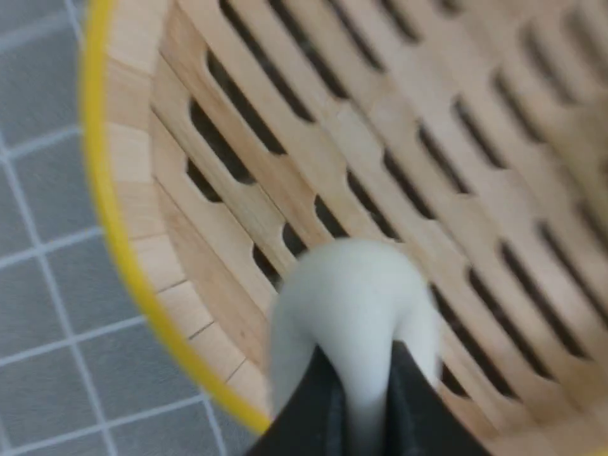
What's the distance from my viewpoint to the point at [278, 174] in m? approximately 0.200 meters
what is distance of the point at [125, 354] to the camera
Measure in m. approximately 0.250 meters
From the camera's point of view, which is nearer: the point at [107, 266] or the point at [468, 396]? the point at [468, 396]
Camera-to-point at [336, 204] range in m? approximately 0.198 meters
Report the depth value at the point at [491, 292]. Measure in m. approximately 0.196 meters
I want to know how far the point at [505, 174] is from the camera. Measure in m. approximately 0.188 meters
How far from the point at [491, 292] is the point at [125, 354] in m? approximately 0.154 meters
